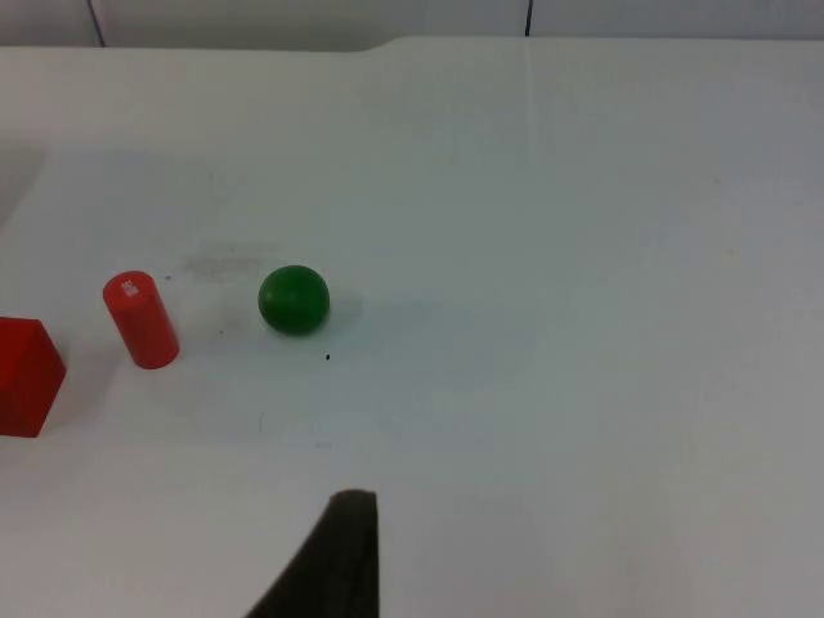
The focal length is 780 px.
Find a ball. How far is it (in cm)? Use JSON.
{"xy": [294, 300], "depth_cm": 47.5}
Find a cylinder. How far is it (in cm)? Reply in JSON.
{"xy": [143, 321], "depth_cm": 44.8}
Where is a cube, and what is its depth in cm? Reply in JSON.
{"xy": [26, 374], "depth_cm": 43.3}
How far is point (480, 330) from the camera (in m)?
0.503
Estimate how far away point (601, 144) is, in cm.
63.0
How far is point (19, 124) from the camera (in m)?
0.646
